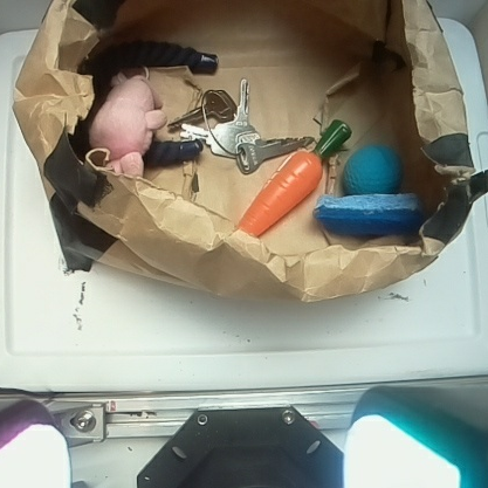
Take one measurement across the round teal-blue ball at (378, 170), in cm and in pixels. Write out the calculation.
Actual size ≈ 4.0 cm
Edge pixels: (344, 170), (401, 170)
Size in the image = 401 - 344 = 57 px
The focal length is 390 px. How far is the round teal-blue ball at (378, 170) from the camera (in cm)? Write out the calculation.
Distance = focal length · actual size / size in the image = 390 · 4.0 / 57 = 27.4 cm
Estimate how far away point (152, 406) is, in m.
0.28
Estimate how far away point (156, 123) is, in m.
0.28
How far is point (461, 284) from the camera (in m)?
0.29
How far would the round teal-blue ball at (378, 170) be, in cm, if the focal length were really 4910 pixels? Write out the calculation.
Distance = focal length · actual size / size in the image = 4910 · 4.0 / 57 = 344.6 cm
